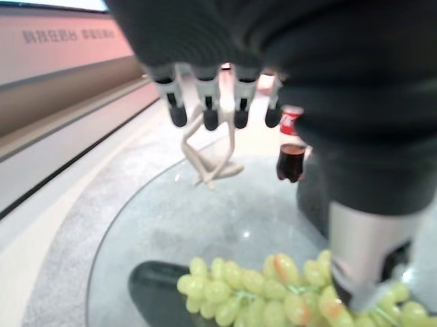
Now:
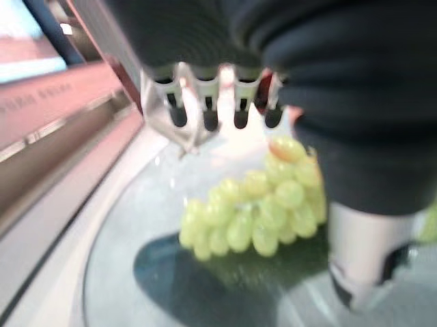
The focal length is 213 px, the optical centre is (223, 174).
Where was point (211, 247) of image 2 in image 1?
[201, 308]
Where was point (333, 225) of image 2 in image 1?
on the gripper
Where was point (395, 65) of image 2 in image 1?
on the gripper
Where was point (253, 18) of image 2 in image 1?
on the gripper
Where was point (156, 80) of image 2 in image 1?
on the gripper
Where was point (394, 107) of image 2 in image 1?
on the gripper
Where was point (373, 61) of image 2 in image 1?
on the gripper
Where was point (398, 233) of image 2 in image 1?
on the gripper
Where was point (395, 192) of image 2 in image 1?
on the gripper
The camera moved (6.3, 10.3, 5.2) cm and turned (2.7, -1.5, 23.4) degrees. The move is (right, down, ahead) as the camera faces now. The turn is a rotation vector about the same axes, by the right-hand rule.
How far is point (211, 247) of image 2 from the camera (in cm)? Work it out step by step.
Match in image 1: (201, 308)
Lens distortion: small
Without the rotation = (201, 308) rotated by (-2.7, 1.5, -23.4) degrees = (265, 319)
Shift in y = 319 - 247 = 72 px
Pixels from centre = 319 - 174 = 145 px
Depth = (focal length * move down - pixels from centre * move ahead) / shift = (213 * 10.3 - 145 * 5.2) / 72 = (2193.9 - 754) / 72 = 1439.9 / 72 = 20.0 cm
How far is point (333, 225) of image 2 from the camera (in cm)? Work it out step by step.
Match in image 1: it moves with the camera, so can't triangulate
Depth by eye ~ 6.4 cm
